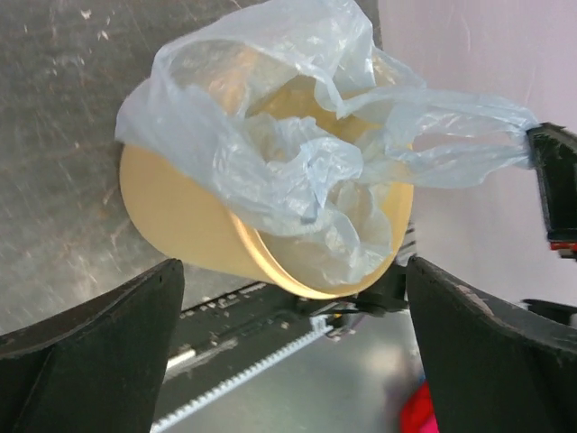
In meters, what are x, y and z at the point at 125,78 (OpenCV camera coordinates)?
(-0.186, -0.157, 0.448)

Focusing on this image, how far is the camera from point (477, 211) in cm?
78.4

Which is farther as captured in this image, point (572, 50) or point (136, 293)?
point (572, 50)

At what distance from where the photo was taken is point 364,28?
0.293 metres

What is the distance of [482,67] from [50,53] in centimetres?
70.7

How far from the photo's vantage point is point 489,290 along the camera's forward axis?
2.613 ft

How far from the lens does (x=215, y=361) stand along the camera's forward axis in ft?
1.719

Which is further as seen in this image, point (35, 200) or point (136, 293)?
point (35, 200)

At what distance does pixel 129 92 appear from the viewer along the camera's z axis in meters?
0.452

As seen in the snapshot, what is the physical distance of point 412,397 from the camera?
2.899 ft

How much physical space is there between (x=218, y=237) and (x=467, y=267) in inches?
26.80

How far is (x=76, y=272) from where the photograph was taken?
16.15 inches

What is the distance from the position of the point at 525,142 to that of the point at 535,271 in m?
0.564

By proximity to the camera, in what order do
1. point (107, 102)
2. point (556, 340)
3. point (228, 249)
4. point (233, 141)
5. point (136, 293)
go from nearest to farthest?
1. point (556, 340)
2. point (136, 293)
3. point (233, 141)
4. point (228, 249)
5. point (107, 102)

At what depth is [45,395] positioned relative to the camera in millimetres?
68

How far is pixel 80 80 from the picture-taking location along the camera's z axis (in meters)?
0.415

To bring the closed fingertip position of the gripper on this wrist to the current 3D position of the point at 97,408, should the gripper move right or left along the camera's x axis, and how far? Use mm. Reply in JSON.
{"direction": "left", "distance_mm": 44}

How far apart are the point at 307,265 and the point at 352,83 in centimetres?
15.0

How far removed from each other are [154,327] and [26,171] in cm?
34.8

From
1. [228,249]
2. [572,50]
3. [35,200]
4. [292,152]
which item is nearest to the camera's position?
[292,152]

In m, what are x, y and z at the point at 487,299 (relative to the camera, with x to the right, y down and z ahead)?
(0.050, 0.021, 0.097)

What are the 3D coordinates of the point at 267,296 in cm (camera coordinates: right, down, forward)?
(-3.2, 12.1, 59.0)

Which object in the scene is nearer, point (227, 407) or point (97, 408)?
point (97, 408)

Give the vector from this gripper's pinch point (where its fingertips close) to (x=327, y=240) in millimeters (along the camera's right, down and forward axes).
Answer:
(27, -2, 135)

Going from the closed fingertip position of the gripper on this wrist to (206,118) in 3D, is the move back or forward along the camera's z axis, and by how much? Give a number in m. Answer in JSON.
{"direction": "forward", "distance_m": 0.072}

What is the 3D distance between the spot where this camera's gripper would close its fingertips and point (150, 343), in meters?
0.058

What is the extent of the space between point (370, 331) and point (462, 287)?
2.333 feet
